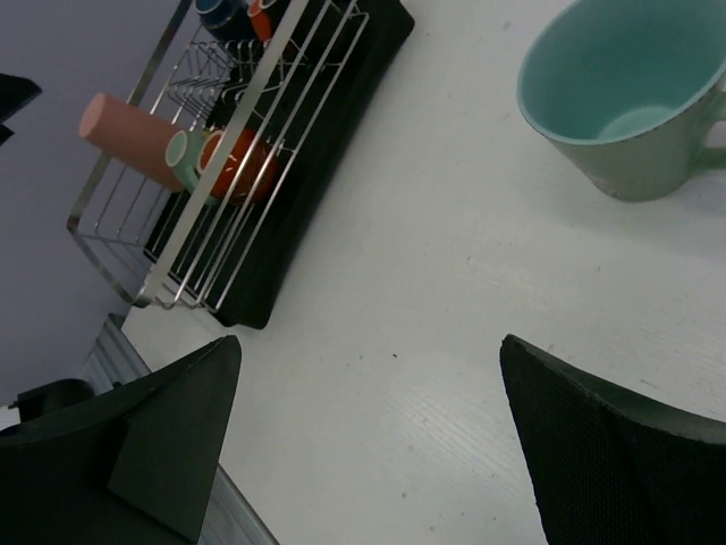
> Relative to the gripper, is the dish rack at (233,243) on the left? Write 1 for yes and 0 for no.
1
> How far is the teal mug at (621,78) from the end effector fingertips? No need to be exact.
27 cm
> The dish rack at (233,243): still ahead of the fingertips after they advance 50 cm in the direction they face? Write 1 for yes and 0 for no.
0
